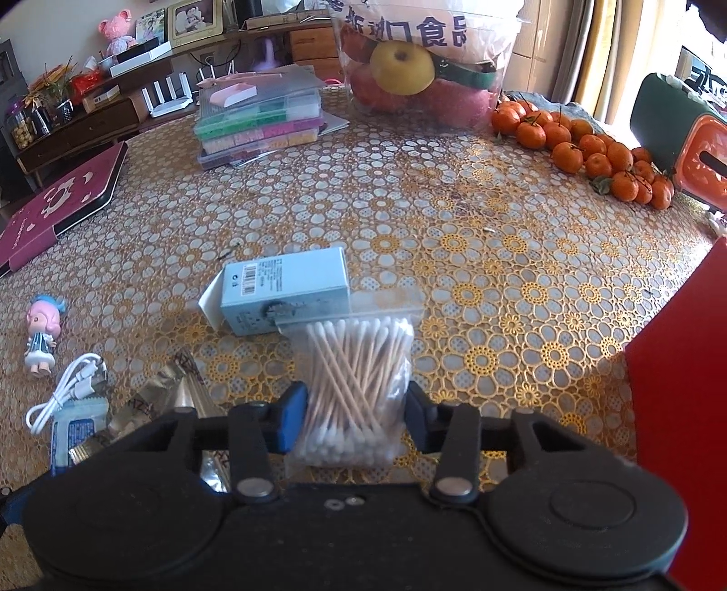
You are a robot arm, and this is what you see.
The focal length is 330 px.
Q: Farther one, pixel x=68, y=313 or the fruit bag at pixel x=423, y=59?
1: the fruit bag at pixel x=423, y=59
2: pixel x=68, y=313
A: 1
Q: Farther one, pixel x=489, y=197 or pixel x=126, y=390?
1: pixel x=489, y=197
2: pixel x=126, y=390
A: 1
Q: Farther one, the pale blue carton at pixel x=284, y=291 or pixel x=256, y=105?
1: the pale blue carton at pixel x=284, y=291
2: pixel x=256, y=105
A: 2
Q: Farther one, pixel x=474, y=179 or pixel x=298, y=469?
1: pixel x=474, y=179
2: pixel x=298, y=469
A: 1
Q: How far away from the viewer does pixel x=302, y=289 sit?
1: 88 mm
2: 174 mm
3: 344 mm
A: 2
Q: What is the Euclidean distance between the pale blue carton at pixel x=284, y=291 and pixel x=489, y=197?
1: 106 mm
2: 197 mm
3: 31 mm
4: 57 mm
A: 2
